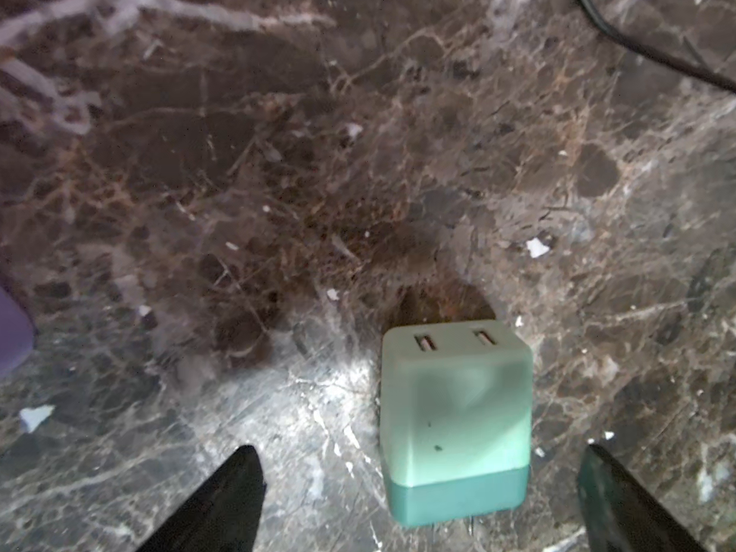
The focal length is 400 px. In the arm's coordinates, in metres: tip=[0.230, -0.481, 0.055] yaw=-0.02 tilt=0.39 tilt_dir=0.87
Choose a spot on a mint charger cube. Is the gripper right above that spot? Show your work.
Mint charger cube: at (456, 411)
Where the gripper would land: (407, 436)
Gap right in the image ≈ 0.014 m
Gap up in the image ≈ 0.004 m
Image right, in the arm's axes = (cos(yaw), sin(yaw)) = (cos(-0.02), sin(-0.02)) = (1.000, -0.020)
Image up, in the arm's axes = (-sin(yaw), cos(yaw)) = (0.020, 1.000)
Move = gap right × image right + gap up × image up = 0.014 × (1.000, -0.020) + 0.004 × (0.020, 1.000) = (0.014, 0.004) m
New position = tip + move = (0.230, -0.481) + (0.014, 0.004) = (0.244, -0.477) m
Distance to move = √(0.014² + 0.004²) = 0.015 m
Lined up (within 0.02 m)? 0.015 < 0.02, so yes
